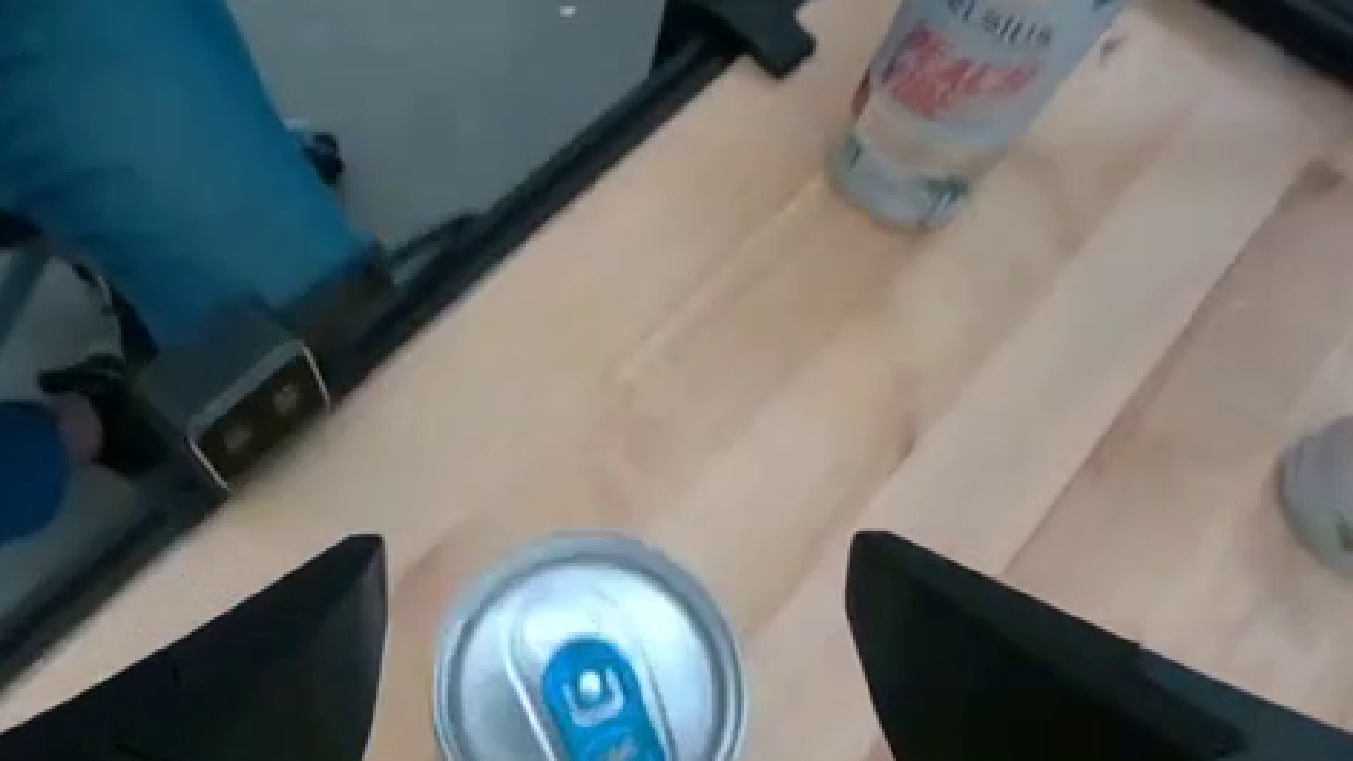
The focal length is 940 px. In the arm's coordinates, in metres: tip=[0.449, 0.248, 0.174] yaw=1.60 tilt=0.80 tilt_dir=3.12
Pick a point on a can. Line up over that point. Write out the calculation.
Can: at (590, 679)
Going straight down, the gripper lands at: (589, 644)
Gap right in the picture ~ 0.001 m
Gap up in the picture ~ -0.005 m
Picture right, in the arm's axes = (cos(yaw), sin(yaw)) = (cos(1.60), sin(1.60)) = (-0.029, 1.000)
Picture up, in the arm's axes = (-sin(yaw), cos(yaw)) = (-1.000, -0.029)
Move = gap right * picture right + gap up * picture up = 0.001 * (-0.029, 1.000) + (-0.005) * (-1.000, -0.029) = (0.005, 0.001) m
Target = tip + move = (0.449, 0.248) + (0.005, 0.001) = (0.454, 0.249) m
Length of the move = sqrt(0.005**2 + 0.001**2) = 0.005 m
Lined up to begin with (within 0.02 m)? 0.005 < 0.02, so yes
